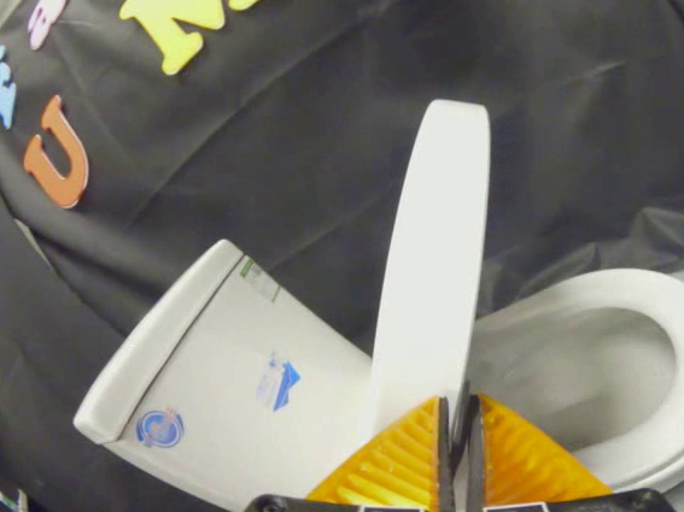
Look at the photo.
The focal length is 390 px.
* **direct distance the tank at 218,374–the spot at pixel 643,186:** 39.7 inches
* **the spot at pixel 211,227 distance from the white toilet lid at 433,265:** 39.3 inches
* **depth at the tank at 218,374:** 15.7 inches
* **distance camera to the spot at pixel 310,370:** 20.4 inches
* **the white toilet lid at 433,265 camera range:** 5.6 inches
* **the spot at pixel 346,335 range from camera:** 49.9 inches
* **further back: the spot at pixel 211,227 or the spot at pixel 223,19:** the spot at pixel 211,227
